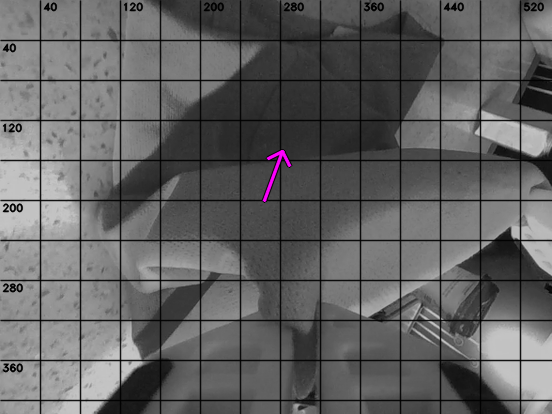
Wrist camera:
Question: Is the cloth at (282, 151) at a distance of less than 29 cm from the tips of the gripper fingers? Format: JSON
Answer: {"answer": true}

